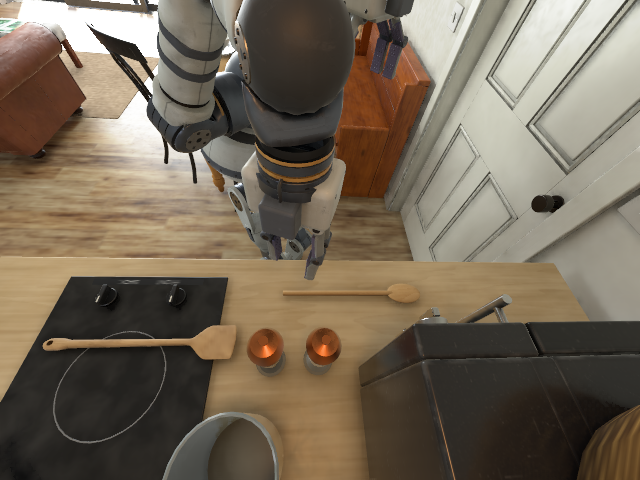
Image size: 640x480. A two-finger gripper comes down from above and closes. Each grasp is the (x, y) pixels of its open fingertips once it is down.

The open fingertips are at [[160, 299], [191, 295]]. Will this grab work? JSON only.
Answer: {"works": true}

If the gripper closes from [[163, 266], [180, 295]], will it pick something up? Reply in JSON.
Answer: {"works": false, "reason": "finger_hits_object"}

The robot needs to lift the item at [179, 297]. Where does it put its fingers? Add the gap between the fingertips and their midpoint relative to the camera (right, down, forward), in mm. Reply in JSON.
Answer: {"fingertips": [[168, 290], [185, 306]], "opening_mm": 48, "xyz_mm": [-265, 108, 477]}

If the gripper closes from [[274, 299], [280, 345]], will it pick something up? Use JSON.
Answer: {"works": false, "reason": "finger_hits_object"}

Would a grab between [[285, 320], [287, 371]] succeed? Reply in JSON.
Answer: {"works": false, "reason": "slips"}

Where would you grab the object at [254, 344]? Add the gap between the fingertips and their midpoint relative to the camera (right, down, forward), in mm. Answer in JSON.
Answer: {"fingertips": [[239, 360], [290, 337]], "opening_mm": 71, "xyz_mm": [-73, 147, 349]}

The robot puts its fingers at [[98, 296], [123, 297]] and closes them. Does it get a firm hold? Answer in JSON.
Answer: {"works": true}

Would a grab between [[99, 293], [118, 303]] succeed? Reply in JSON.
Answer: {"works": true}

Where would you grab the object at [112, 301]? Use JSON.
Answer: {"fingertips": [[92, 294], [129, 297]]}

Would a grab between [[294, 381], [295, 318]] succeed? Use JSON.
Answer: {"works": false, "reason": "misses"}

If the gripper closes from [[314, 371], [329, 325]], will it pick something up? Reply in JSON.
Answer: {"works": true}

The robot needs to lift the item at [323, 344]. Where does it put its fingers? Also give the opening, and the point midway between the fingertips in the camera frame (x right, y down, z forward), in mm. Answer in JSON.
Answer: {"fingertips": [[300, 334], [345, 360]], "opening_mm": 70, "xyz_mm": [4, 148, 356]}

